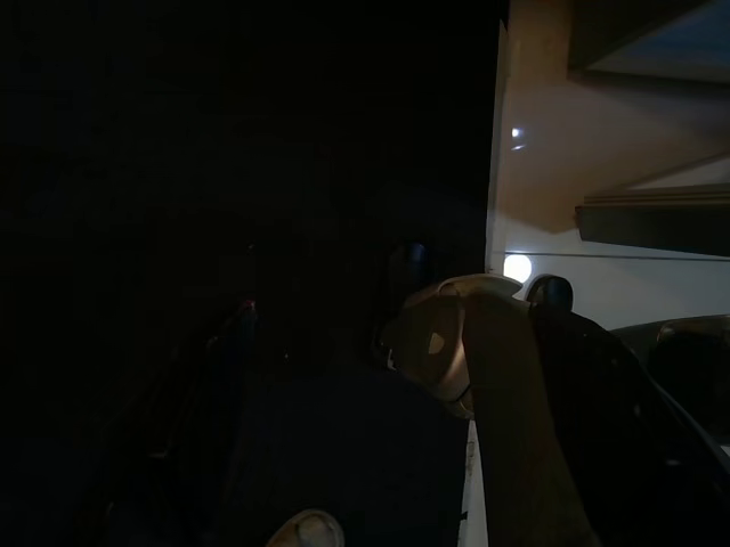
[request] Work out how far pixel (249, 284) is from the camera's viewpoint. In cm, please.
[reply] 62.6 cm
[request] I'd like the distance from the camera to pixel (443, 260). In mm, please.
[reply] 664 mm
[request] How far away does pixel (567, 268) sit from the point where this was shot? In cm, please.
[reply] 67.8 cm
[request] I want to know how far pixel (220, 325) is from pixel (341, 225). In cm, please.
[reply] 54.9 cm
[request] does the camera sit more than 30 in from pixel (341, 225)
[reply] no
